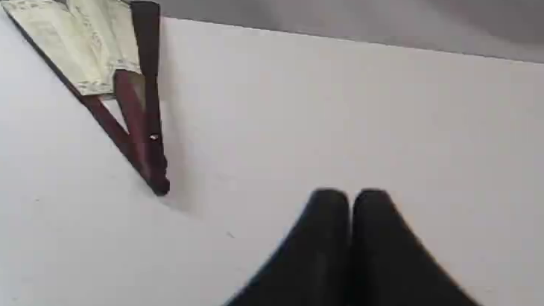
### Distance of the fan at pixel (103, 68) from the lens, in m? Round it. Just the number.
0.58

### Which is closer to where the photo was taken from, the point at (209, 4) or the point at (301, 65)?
point at (301, 65)

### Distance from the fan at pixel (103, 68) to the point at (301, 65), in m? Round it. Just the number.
0.17

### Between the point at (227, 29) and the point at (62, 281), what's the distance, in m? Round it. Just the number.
0.34

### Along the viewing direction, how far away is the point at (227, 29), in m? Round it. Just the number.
0.67

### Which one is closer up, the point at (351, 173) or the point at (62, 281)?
point at (62, 281)

